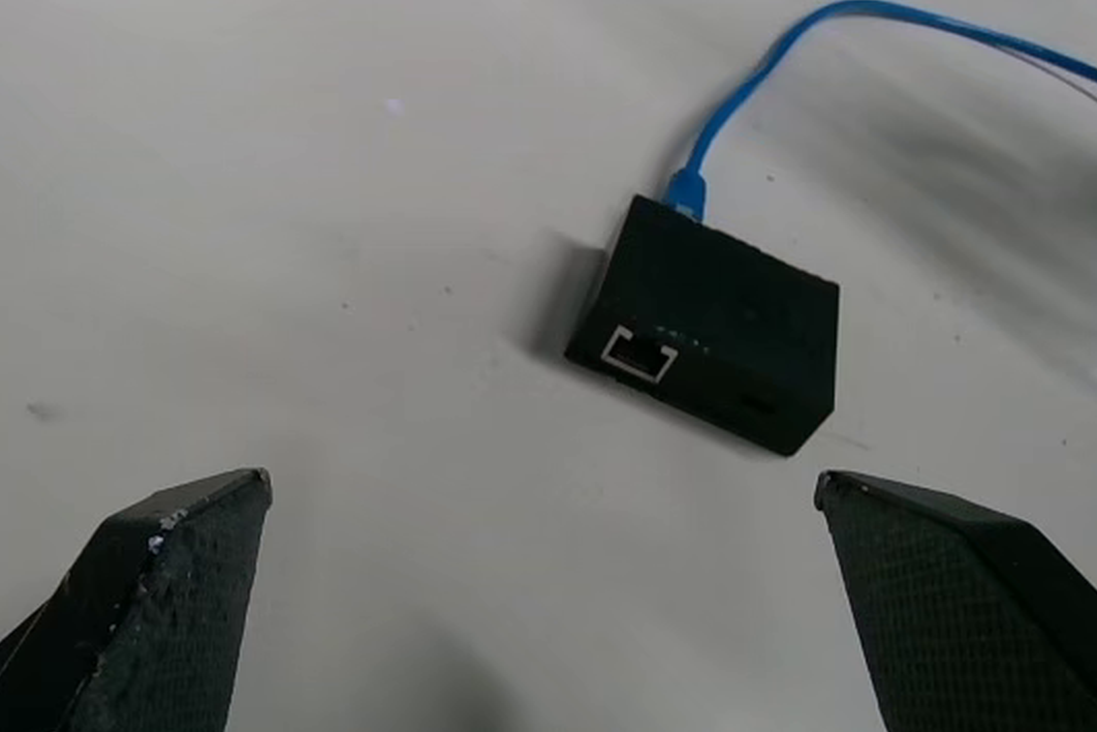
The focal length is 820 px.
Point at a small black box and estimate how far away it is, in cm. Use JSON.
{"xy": [699, 321], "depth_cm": 16.7}
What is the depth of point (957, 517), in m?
0.076
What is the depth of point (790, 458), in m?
0.173
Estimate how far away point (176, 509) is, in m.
0.077
